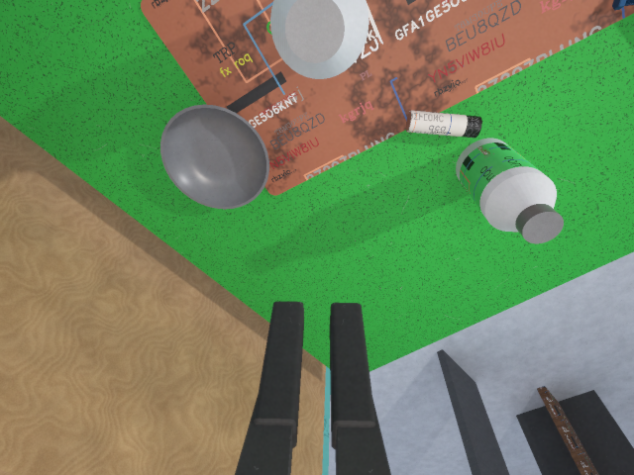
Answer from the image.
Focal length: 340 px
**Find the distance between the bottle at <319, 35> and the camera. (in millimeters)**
approximately 174 millimeters

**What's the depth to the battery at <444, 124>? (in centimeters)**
approximately 34 centimeters

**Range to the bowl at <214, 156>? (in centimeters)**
approximately 39 centimeters

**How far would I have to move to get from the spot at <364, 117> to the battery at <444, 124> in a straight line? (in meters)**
approximately 0.08 meters

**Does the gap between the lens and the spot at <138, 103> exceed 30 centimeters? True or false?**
true

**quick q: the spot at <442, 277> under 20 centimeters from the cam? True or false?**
false

